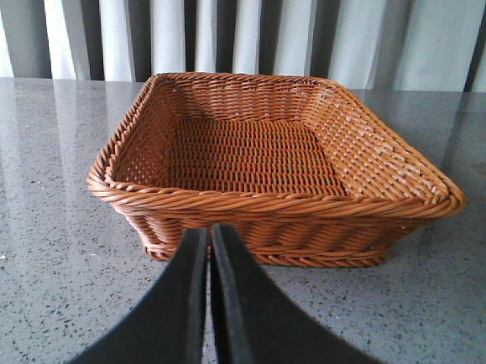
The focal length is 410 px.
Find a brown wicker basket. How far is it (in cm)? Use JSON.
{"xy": [277, 204], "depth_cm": 24.5}
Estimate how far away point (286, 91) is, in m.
0.55
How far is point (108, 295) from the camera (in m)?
0.27
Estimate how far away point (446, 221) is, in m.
0.35
